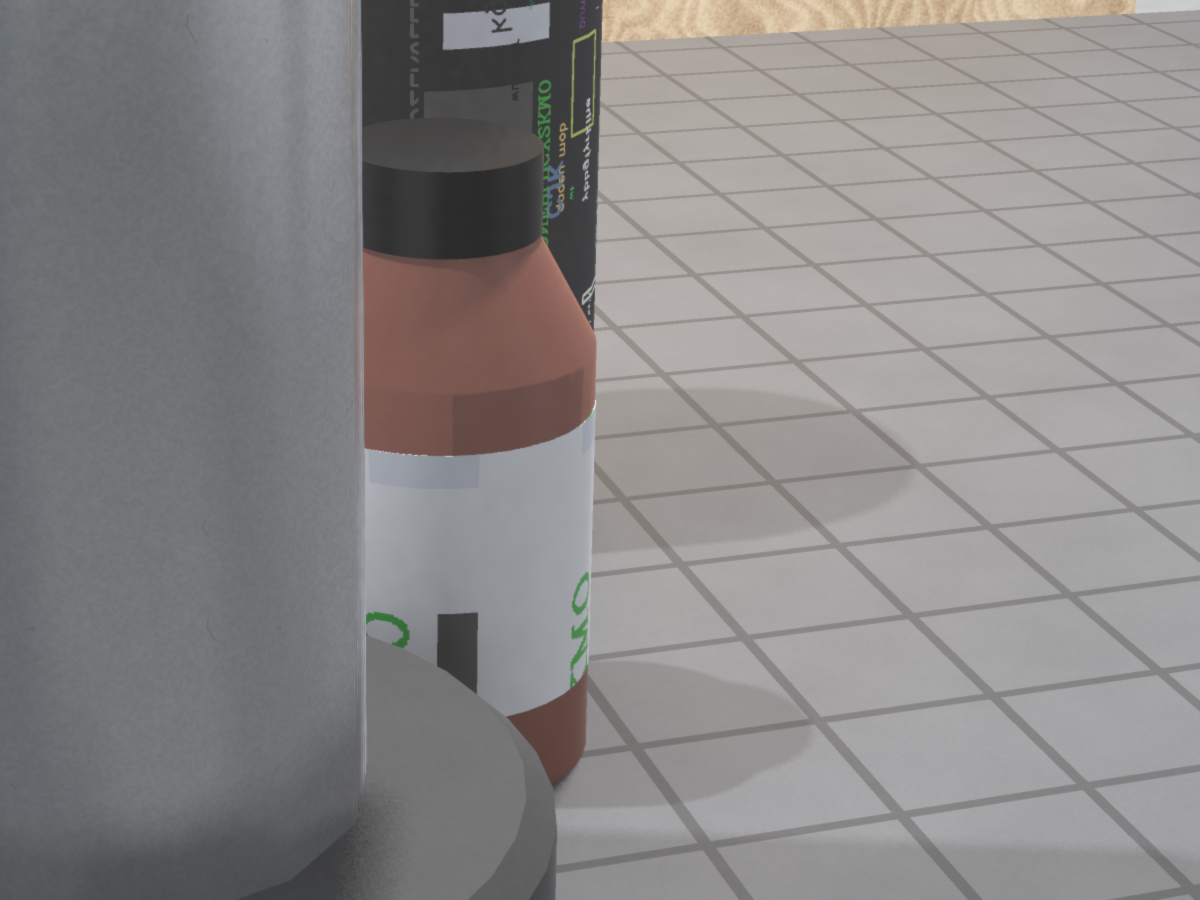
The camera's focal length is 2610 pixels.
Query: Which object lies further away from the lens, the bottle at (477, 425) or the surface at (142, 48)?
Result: bottle at (477, 425)
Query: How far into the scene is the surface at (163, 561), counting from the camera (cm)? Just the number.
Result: 28.9
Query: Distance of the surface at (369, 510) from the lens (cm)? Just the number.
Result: 38.4
